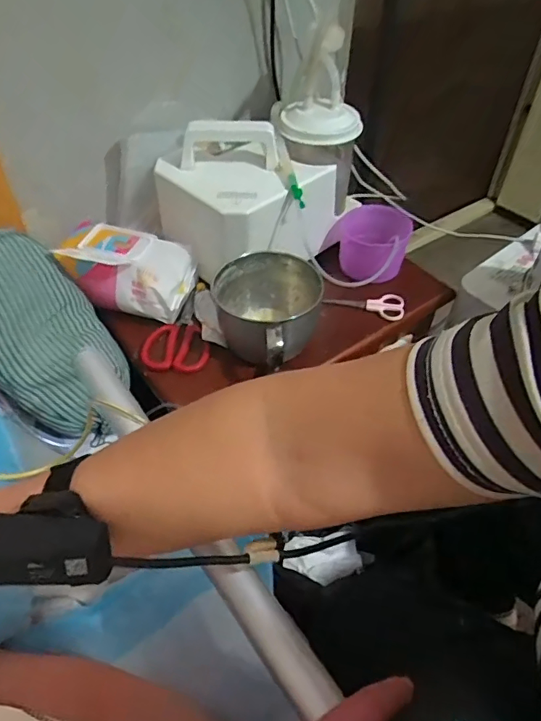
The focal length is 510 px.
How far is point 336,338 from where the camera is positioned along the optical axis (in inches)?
28.68

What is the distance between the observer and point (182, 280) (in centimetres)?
70.3

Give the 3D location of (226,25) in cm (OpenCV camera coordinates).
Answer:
(-5.5, -41.7, 63.9)

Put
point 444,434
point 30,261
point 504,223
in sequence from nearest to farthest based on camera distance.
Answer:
1. point 444,434
2. point 30,261
3. point 504,223

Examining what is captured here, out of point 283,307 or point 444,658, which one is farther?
point 283,307

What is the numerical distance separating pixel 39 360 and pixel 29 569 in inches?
15.70

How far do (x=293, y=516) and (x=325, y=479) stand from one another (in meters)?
0.033

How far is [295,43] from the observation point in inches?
25.22

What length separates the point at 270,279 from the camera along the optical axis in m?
0.699

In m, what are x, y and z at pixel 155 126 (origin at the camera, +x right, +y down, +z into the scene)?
(-0.164, -0.333, 0.732)

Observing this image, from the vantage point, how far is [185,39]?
654 mm

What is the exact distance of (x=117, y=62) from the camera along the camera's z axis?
2.182 feet

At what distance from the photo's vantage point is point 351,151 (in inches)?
28.23

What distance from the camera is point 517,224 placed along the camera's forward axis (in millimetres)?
1152

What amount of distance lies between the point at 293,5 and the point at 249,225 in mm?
254

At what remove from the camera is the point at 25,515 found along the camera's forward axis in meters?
0.286

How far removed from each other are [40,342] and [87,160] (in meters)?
0.279

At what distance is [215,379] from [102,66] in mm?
432

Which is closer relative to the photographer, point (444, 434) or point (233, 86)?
point (444, 434)

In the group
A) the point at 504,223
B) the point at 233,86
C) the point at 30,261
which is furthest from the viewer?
the point at 504,223

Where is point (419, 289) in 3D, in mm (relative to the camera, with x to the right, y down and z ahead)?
(221, -105, 762)

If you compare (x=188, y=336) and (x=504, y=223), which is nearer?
(x=188, y=336)

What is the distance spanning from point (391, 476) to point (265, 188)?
51.8cm
